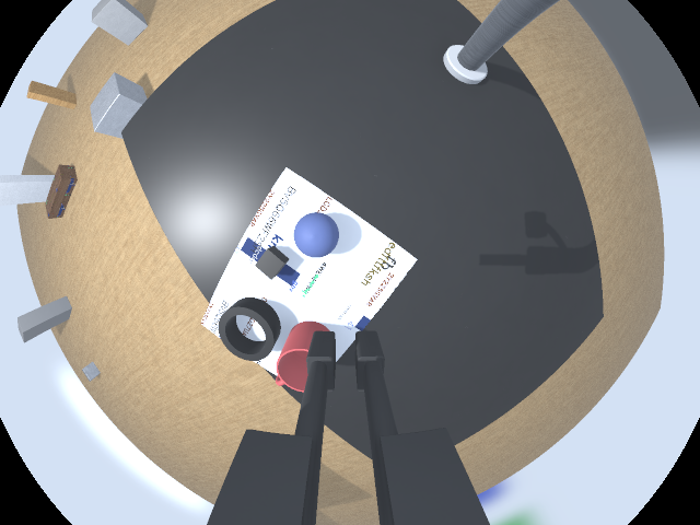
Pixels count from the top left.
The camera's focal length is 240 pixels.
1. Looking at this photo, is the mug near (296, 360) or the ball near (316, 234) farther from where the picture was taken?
the mug
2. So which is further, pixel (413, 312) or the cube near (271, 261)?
pixel (413, 312)
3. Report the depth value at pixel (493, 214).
376 mm
